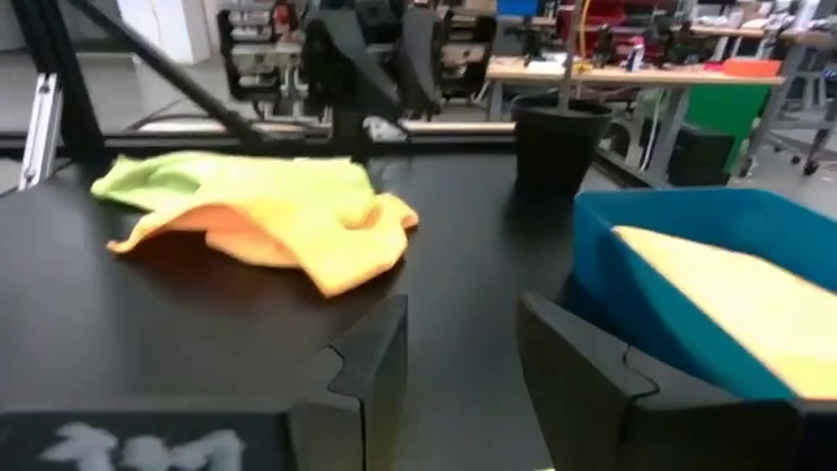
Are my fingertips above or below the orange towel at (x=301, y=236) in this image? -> The fingertips appear below the orange towel at (x=301, y=236) in the image.
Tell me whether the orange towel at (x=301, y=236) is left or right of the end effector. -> The orange towel at (x=301, y=236)? left.
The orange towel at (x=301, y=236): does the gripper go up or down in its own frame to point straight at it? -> You'd move down.
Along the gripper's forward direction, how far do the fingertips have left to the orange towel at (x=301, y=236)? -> Close to 21.7 cm.
